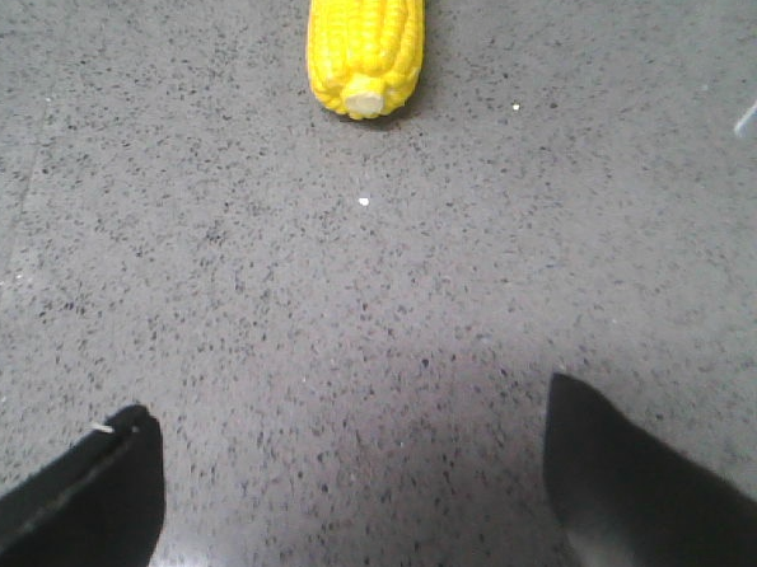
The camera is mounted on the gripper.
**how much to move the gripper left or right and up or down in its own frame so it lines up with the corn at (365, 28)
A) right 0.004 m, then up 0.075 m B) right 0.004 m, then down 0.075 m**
A

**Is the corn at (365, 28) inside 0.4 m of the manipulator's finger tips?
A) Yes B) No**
A

